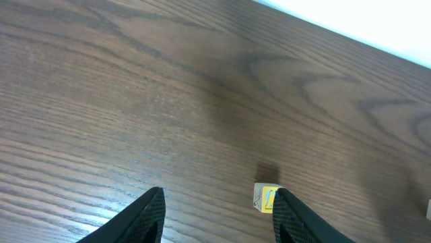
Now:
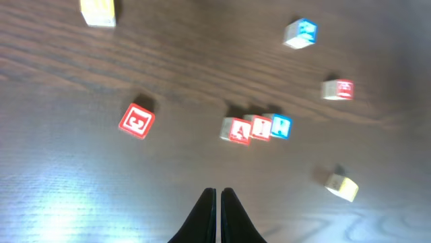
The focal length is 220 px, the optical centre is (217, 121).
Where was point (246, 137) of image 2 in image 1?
out of view
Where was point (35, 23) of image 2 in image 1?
[218, 205]
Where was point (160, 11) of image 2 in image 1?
[312, 191]
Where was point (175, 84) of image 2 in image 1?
out of view
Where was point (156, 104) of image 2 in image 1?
out of view
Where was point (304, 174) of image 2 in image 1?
out of view
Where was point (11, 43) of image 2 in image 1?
[200, 223]
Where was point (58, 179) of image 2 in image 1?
out of view
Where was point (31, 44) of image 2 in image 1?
[212, 224]
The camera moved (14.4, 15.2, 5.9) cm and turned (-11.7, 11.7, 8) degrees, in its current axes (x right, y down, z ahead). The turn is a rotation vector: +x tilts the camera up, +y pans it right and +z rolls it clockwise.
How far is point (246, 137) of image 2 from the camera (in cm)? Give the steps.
Match in image 1: out of view, so can't triangulate
Estimated depth: about 28.7 cm
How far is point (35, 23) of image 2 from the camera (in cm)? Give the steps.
Match in image 1: (218, 205)
Lens distortion: small
Corrected for the turn = (218, 205) rotated by (11.7, -11.7, -8) degrees = (182, 160)
Shift in x = 182 - 35 = 147 px
Pixels from centre = 182 - 217 = -35 px
Depth = (focal length * move right - pixels from centre * move ahead) / shift = (220 * 14.4 - (-35) * 5.9) / 147 = (3168 - (-206.5)) / 147 = 3374.5 / 147 = 23.0 cm
